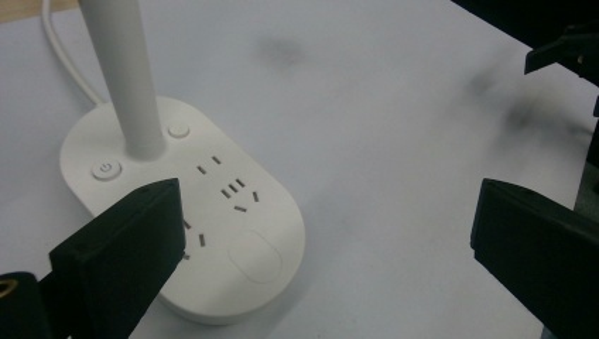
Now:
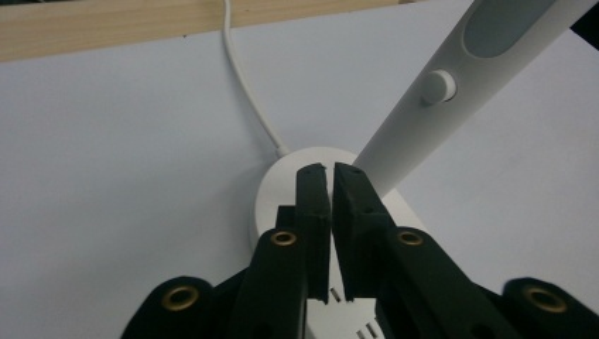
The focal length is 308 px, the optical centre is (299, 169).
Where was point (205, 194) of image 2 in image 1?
[24, 161]
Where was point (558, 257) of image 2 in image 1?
[384, 157]
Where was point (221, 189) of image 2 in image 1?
[42, 155]
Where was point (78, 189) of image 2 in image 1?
out of view
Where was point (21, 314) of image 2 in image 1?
out of view
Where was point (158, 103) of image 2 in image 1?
out of view
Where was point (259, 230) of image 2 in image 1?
[61, 173]
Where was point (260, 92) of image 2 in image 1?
[87, 66]
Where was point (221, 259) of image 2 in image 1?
[43, 213]
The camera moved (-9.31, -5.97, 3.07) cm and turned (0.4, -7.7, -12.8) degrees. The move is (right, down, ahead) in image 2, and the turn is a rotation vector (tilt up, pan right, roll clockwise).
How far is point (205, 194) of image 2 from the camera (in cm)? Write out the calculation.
Match in image 1: (24, 161)
Lens distortion: small
With the camera's turn undone = (24, 161) rotated by (-0.4, 7.7, 12.8) degrees = (98, 113)
Disparity in x = 98 - 205 = -107 px
Pixels from centre = 98 - 299 = -201 px
Depth = (focal length · move right - pixels from centre · move ahead) / disparity = (308 · (-9.31) - (-201) · 3.07) / (-107) = (-2867.48 - (-617.07)) / (-107) = -2250.41 / (-107) = 21.0 cm
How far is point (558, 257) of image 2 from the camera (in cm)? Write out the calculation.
Match in image 1: (384, 157)
Lens distortion: small
With the camera's turn undone = (384, 157) rotated by (-0.4, 7.7, 12.8) degrees = (431, 183)
Disparity in x = 431 - 558 = -127 px
Pixels from centre = 431 - 299 = 132 px
Depth = (focal length · move right - pixels from centre · move ahead) / disparity = (308 · (-9.31) - 132 · 3.07) / (-127) = (-2867.48 - 405.24) / (-127) = -3272.72 / (-127) = 25.8 cm
